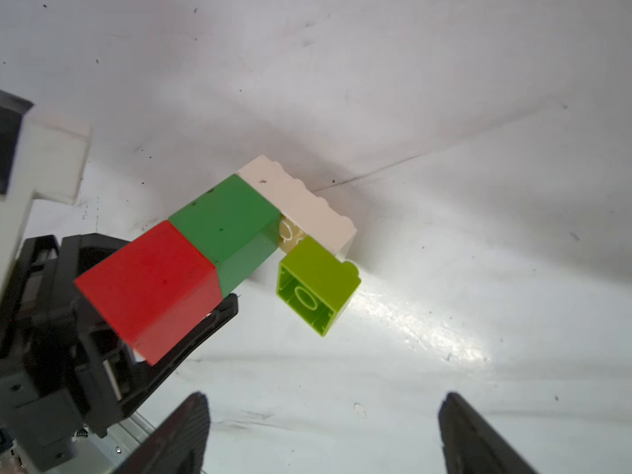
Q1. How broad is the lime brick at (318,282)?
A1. Approximately 3.2 centimeters.

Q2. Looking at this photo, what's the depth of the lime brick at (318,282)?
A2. Somewhere near 12.6 centimeters.

